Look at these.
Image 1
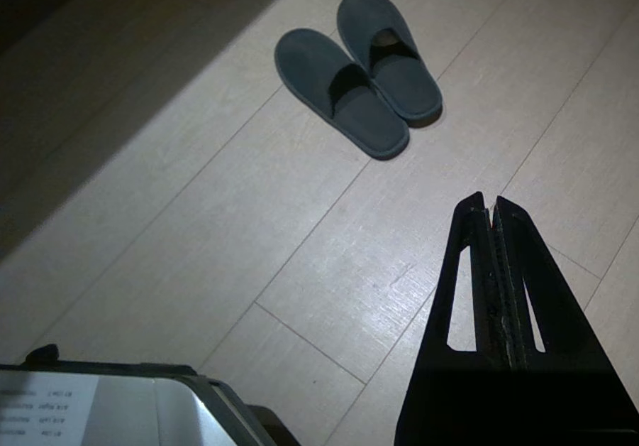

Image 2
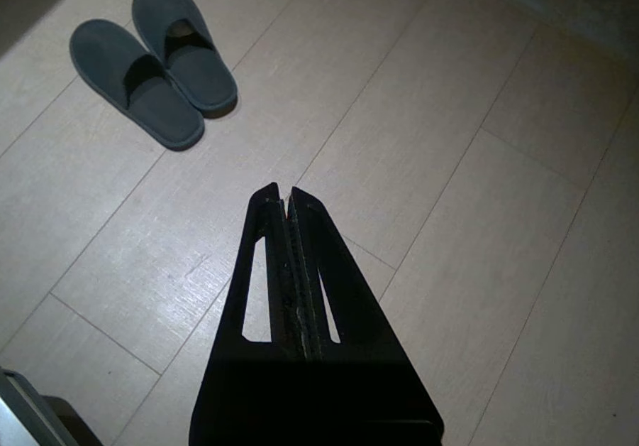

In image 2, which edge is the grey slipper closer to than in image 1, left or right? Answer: left
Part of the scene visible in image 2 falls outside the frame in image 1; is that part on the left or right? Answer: right
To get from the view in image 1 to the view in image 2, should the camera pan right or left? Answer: right
